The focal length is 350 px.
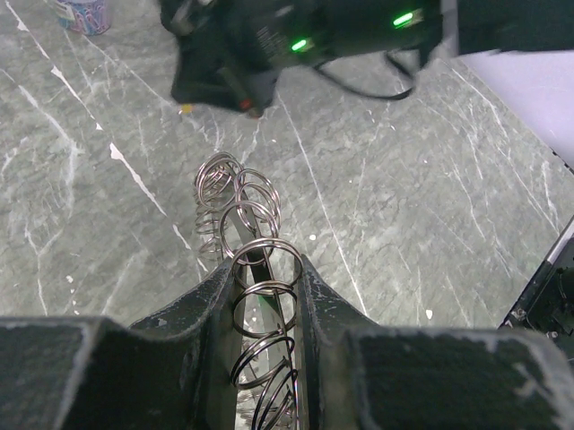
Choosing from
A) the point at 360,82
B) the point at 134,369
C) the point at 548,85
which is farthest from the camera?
the point at 548,85

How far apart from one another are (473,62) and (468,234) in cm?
40.6

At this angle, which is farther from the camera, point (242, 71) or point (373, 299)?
point (373, 299)

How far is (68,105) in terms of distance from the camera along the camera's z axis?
1.219 feet

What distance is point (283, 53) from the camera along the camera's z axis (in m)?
0.210

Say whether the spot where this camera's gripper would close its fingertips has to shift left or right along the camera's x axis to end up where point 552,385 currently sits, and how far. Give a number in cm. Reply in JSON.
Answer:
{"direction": "right", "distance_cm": 2.2}

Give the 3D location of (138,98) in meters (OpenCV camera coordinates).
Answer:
(-0.170, -0.137, 0.401)

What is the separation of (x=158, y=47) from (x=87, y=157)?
0.180m

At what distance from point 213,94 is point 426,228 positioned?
313mm

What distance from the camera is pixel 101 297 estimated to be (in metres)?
0.307

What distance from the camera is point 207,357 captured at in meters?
0.076

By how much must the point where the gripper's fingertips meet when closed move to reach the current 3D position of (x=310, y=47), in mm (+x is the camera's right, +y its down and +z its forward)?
(13, -118, 54)

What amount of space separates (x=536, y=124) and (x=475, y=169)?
0.249 metres

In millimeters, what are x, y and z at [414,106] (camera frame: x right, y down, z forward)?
(200, -173, 543)

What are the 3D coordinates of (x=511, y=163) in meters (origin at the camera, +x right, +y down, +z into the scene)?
(0.361, -0.086, 0.557)

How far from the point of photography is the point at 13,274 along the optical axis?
29.4 cm

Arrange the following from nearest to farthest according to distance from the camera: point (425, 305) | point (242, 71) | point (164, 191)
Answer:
point (242, 71) → point (164, 191) → point (425, 305)

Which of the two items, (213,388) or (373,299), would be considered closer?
(213,388)

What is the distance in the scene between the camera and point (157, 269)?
13.02 inches

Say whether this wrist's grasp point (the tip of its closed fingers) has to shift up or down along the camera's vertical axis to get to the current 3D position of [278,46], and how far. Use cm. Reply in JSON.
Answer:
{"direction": "up", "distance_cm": 12.0}

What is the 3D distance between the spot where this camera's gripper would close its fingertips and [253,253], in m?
0.026

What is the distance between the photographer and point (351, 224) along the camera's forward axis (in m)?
0.417

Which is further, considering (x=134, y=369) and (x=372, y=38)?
(x=372, y=38)

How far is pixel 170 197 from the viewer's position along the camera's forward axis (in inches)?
14.34

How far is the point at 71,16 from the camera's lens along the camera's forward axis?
0.390 meters

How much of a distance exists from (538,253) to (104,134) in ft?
1.901

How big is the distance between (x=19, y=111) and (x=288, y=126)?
0.291 meters
